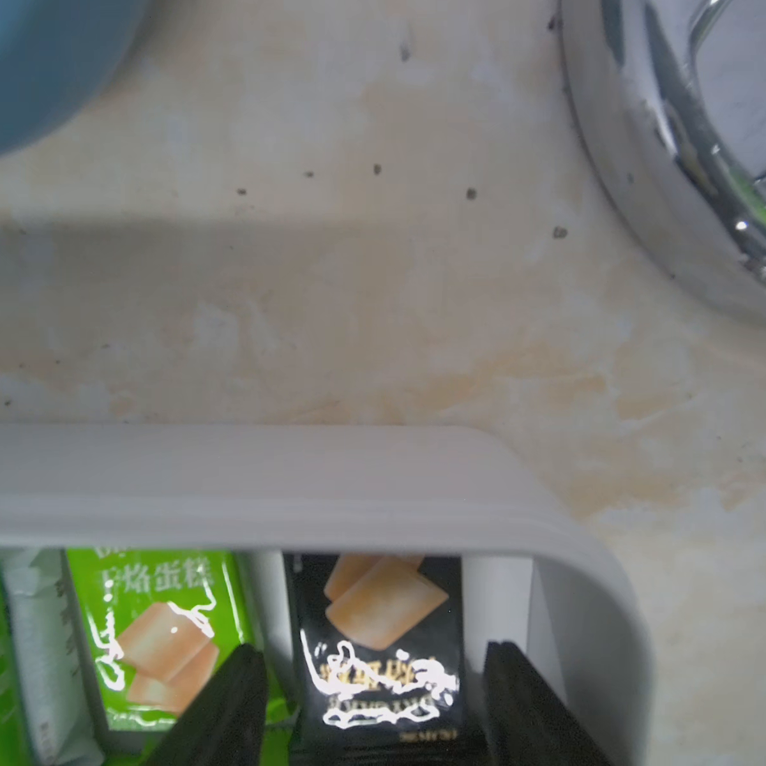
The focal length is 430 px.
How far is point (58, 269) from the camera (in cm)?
11.1
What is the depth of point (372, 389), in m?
0.112
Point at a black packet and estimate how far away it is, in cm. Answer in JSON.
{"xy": [380, 679], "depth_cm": 11.0}
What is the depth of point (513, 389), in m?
0.111
